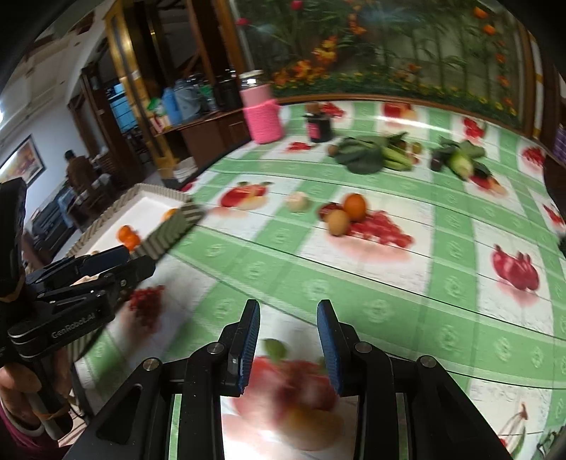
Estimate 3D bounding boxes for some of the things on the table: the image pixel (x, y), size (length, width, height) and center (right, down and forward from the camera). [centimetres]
1. brown round fruit: [338, 221]; [2.3, 1.8, 2.3]; [5.8, -0.5, 22.4] cm

